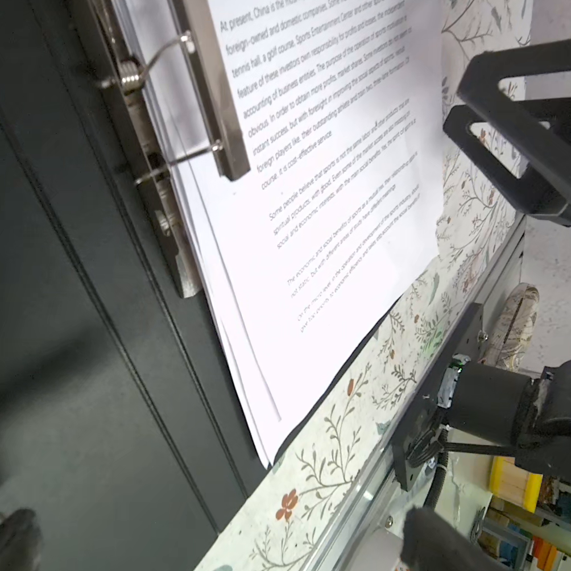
Getting the TCP in line with the clip seen at (211, 92) takes 0.3 cm left and 9.1 cm up.
The approach-axis offset between the TCP and the clip seen at (211, 92) is 5.5 cm.
